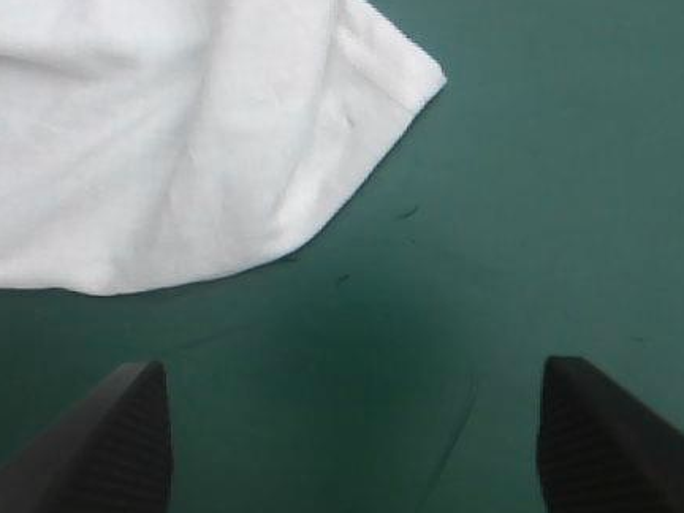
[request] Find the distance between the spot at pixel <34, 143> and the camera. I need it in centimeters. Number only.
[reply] 26.5
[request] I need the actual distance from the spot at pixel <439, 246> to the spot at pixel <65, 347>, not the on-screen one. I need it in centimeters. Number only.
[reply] 13.1
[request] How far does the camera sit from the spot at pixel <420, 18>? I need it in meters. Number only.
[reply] 0.271
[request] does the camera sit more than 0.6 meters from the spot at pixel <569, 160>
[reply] Nope
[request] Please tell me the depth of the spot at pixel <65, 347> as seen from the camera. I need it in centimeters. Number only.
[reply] 26.7
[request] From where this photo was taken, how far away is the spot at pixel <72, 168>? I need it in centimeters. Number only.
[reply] 26.4
